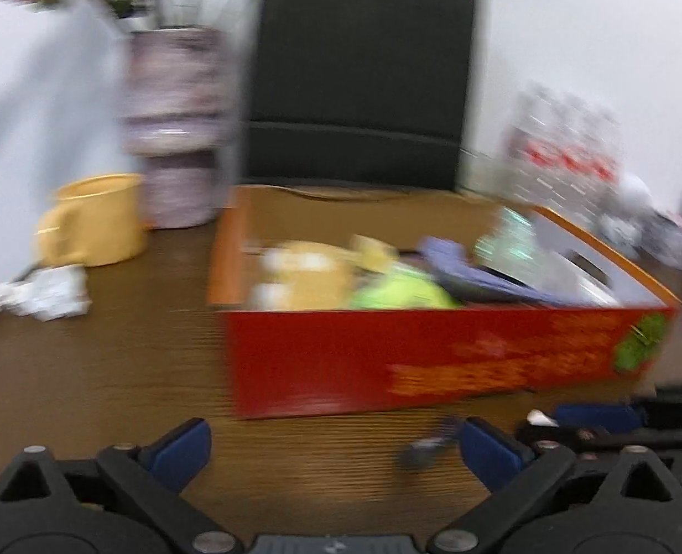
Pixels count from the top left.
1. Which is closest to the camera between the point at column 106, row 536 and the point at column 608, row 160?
the point at column 106, row 536
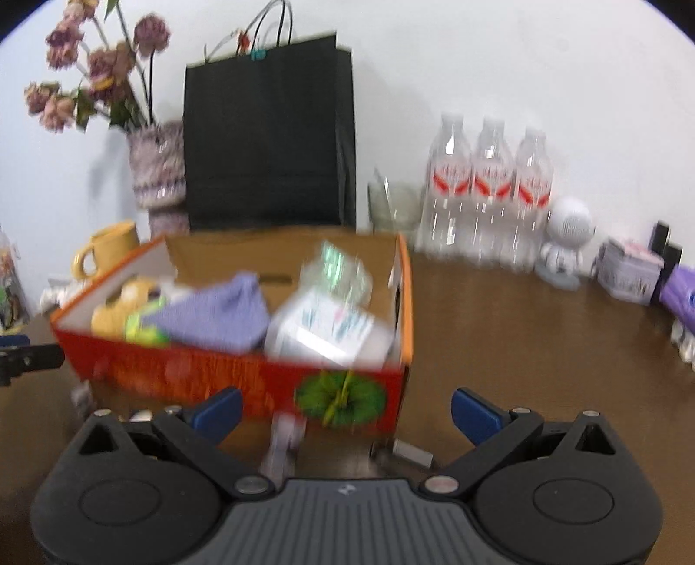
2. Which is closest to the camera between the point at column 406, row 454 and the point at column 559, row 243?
the point at column 406, row 454
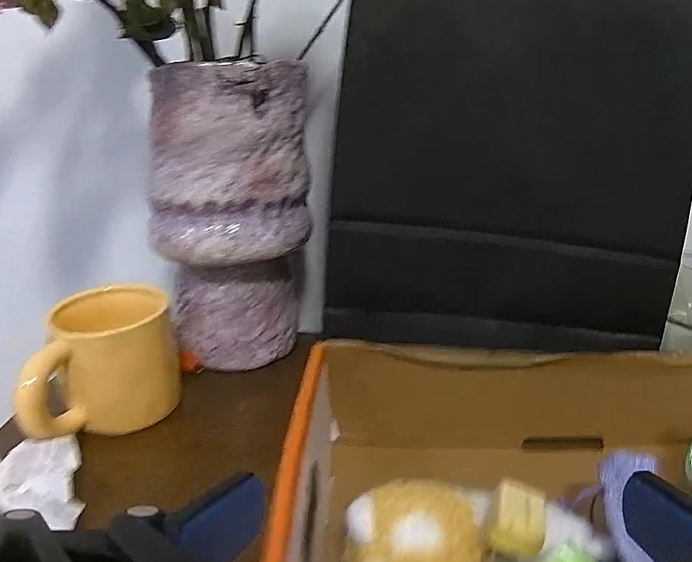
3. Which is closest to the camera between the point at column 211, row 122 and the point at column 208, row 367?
the point at column 211, row 122
